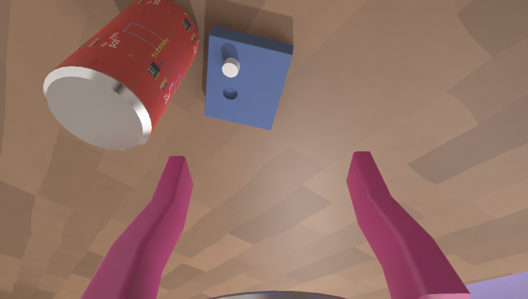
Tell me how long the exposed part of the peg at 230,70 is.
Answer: 9 millimeters
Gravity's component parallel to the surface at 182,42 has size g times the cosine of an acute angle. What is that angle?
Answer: 0°
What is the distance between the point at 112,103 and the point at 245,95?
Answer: 136 millimeters
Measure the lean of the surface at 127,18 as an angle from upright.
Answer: 0°
